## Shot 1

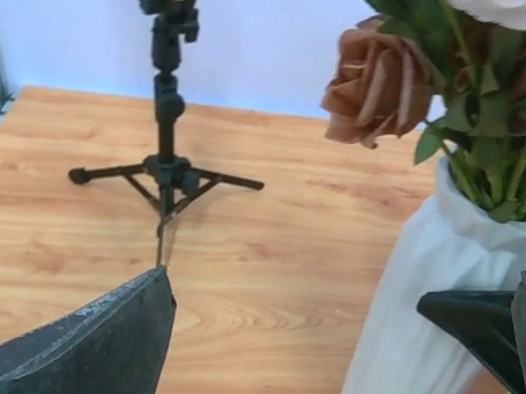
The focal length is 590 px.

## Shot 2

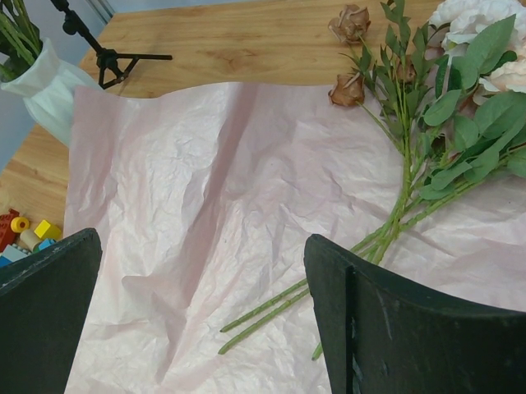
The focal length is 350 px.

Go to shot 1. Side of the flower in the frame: right.
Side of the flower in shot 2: right.
